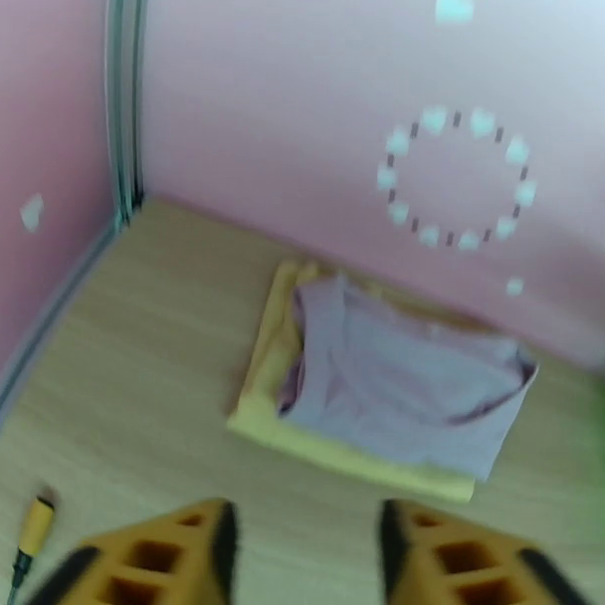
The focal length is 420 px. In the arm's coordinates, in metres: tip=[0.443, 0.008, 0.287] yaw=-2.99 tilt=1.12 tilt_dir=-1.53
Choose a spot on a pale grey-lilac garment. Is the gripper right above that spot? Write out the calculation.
Pale grey-lilac garment: pixel (415, 391)
Where the gripper would land: (227, 550)
Error right in the image ≈ 0.159 m
Error up in the image ≈ 0.146 m
Image right, in the arm's axes = (cos(yaw), sin(yaw)) = (cos(-2.99), sin(-2.99)) = (-0.989, -0.151)
Image up, in the arm's axes = (-sin(yaw), cos(yaw)) = (0.151, -0.989)
Move = error right · image right + error up · image up = 0.159 · (-0.989, -0.151) + 0.146 · (0.151, -0.989) = (-0.135, -0.168) m
New position = tip + move = (0.443, 0.008) + (-0.135, -0.168) = (0.308, -0.160) m
Distance to move = √((-0.135)² + (-0.168)²) = 0.216 m
Lined up (within 0.02 m)? 0.216 ≥ 0.02, so no
